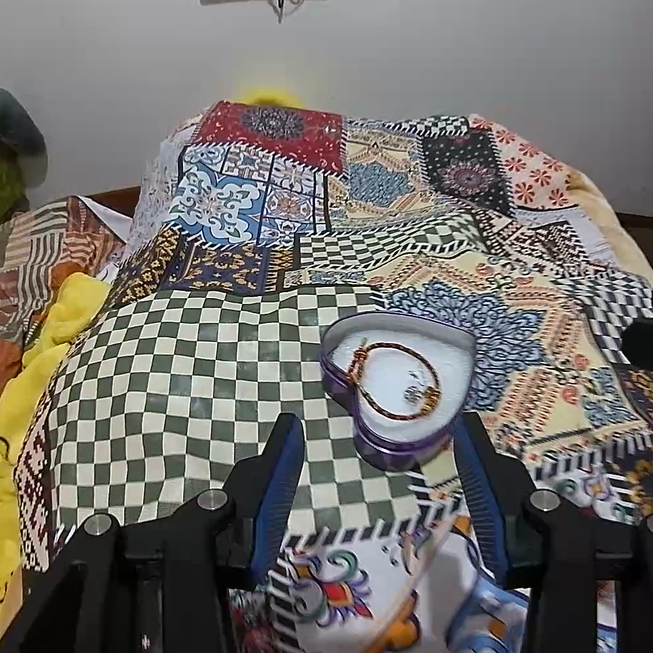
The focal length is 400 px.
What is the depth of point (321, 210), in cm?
51.5
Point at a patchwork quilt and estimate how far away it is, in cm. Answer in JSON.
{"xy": [170, 372], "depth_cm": 23.4}
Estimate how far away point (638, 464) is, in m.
0.203
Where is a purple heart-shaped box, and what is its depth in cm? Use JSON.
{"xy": [402, 457], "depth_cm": 21.9}
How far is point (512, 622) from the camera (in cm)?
13.5
